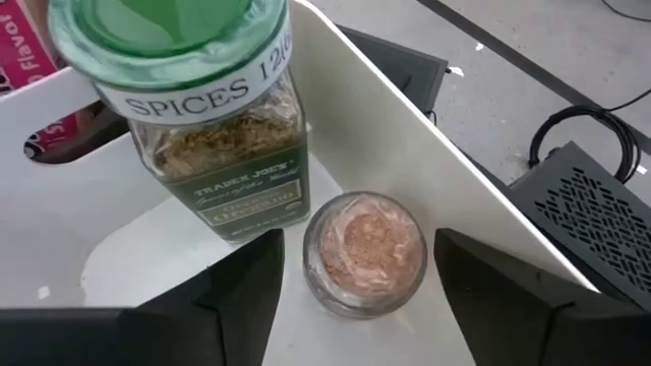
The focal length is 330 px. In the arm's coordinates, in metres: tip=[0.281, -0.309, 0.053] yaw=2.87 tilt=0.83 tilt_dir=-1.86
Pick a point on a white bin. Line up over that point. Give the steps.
White bin: at (105, 243)
Going straight down, the gripper lands at: (358, 240)
Error right in the image ≈ -0.110 m
Error up in the image ≈ 0.010 m
Image right, in the arm's axes = (cos(yaw), sin(yaw)) = (cos(2.87), sin(2.87)) = (-0.963, 0.268)
Image up, in the arm's axes = (-sin(yaw), cos(yaw)) = (-0.268, -0.963)
Move = error right * image right + error up * image up = -0.110 * (-0.963, 0.268) + 0.010 * (-0.268, -0.963) = (0.103, -0.039) m
New position = tip + move = (0.281, -0.309) + (0.103, -0.039) = (0.384, -0.348) m
Length of the move = sqrt(0.103^2 + (-0.039)^2) = 0.110 m
Lined up before the move (within 0.02 m)? 0.110 >= 0.02, so no
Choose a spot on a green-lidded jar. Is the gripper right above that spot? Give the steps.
Green-lidded jar: at (184, 59)
Going straight down, the gripper lands at: (358, 240)
Error right in the image ≈ -0.036 m
Error up in the image ≈ 0.012 m
Image right, in the arm's axes = (cos(yaw), sin(yaw)) = (cos(2.87), sin(2.87)) = (-0.963, 0.268)
Image up, in the arm's axes = (-sin(yaw), cos(yaw)) = (-0.268, -0.963)
Move = error right * image right + error up * image up = -0.036 * (-0.963, 0.268) + 0.012 * (-0.268, -0.963) = (0.031, -0.021) m
New position = tip + move = (0.281, -0.309) + (0.031, -0.021) = (0.312, -0.330) m
Length of the move = sqrt(0.031^2 + (-0.021)^2) = 0.037 m
Lined up (within 0.02 m)? 0.037 >= 0.02, so no
